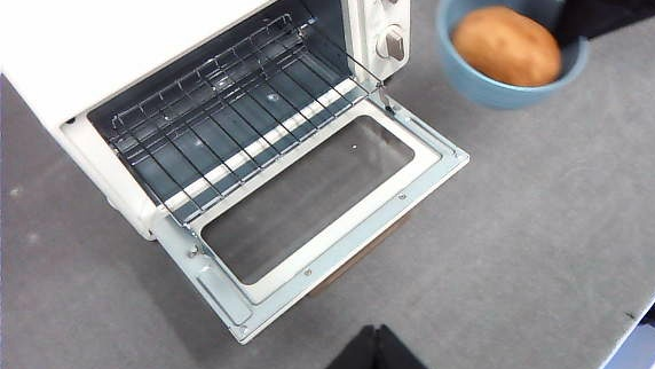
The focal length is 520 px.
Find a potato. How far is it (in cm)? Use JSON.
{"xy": [502, 42], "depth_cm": 41.4}
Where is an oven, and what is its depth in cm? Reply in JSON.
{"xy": [241, 128], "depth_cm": 58.6}
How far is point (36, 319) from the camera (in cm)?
52.1
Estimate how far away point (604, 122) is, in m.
0.610
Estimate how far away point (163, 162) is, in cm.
53.6
